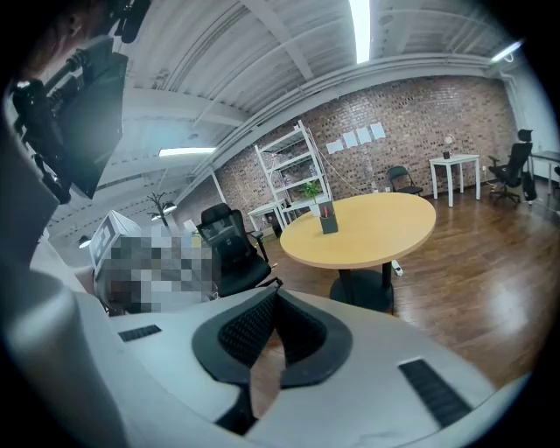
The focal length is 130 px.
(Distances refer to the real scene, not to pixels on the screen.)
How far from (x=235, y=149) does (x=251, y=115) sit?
0.95m

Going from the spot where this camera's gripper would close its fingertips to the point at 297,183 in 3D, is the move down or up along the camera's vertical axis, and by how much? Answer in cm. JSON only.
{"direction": "up", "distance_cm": 75.8}

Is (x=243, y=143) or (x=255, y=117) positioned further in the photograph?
(x=243, y=143)

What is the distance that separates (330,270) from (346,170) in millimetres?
1905

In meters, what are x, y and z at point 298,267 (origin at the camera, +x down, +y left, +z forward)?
(0.551, -0.254, 1.598)

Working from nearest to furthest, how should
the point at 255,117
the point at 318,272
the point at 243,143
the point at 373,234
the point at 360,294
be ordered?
the point at 373,234 → the point at 360,294 → the point at 318,272 → the point at 255,117 → the point at 243,143

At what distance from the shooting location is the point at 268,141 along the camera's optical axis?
270.8 cm

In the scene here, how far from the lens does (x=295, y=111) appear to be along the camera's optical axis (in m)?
2.17

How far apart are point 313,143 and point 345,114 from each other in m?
0.82

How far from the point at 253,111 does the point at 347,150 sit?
2.17 m

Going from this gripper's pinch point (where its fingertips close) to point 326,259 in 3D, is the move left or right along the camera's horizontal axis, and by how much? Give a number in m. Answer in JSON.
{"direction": "right", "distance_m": 0.192}

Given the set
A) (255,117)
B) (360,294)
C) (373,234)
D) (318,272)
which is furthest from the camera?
(255,117)

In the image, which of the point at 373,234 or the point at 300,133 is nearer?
the point at 373,234

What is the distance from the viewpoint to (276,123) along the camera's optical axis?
2426 mm

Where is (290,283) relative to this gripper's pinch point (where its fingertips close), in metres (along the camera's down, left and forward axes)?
(0.614, -0.143, 1.269)

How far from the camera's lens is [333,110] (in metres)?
1.89

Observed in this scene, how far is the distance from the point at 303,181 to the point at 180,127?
2.45m

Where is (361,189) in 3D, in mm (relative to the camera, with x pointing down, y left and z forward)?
(-646, -1576, 2219)

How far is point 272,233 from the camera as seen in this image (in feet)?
9.95

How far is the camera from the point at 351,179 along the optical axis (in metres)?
2.25

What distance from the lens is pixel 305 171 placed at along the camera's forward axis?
2.61m

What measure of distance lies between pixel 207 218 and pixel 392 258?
1481 millimetres

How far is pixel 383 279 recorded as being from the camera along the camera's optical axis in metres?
0.83

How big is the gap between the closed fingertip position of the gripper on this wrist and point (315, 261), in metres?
0.43

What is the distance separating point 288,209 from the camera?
2.54 meters

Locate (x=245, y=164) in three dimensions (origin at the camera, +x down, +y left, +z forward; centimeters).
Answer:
(-154.8, 86.3, 321.1)

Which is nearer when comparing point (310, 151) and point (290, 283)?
point (290, 283)
